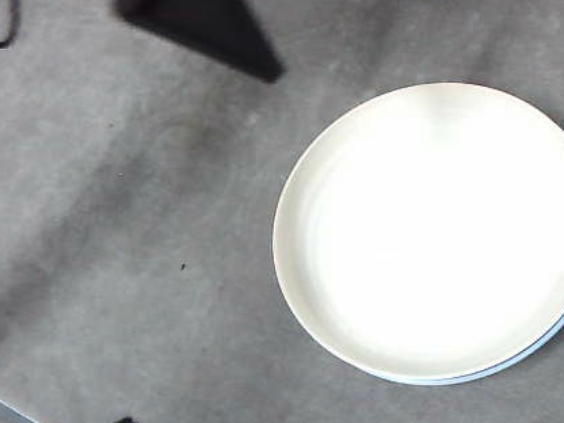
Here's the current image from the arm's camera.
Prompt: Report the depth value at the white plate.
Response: 0.408 m.

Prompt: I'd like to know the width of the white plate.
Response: 0.201 m.

